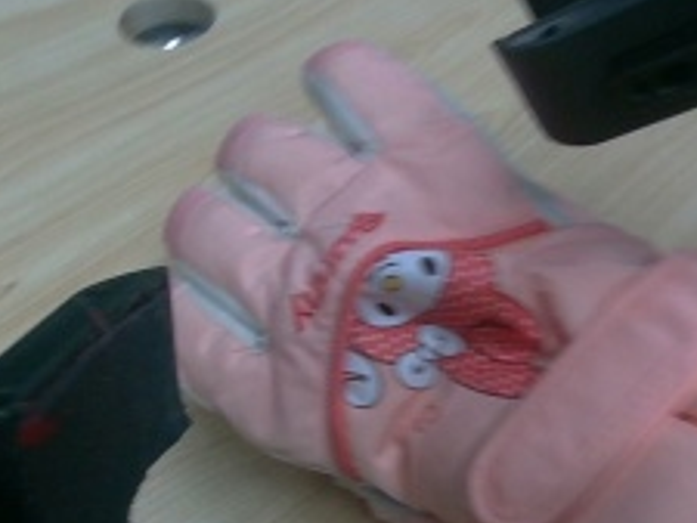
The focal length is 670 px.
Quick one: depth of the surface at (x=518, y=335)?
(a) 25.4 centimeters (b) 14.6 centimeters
b
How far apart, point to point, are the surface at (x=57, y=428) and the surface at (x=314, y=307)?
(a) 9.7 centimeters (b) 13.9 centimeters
a
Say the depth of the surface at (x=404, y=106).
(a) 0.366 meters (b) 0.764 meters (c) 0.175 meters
c
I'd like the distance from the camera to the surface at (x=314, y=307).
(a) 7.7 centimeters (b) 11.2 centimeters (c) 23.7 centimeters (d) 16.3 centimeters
d
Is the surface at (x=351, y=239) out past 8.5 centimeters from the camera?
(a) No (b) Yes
b
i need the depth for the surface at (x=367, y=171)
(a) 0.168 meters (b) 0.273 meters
a
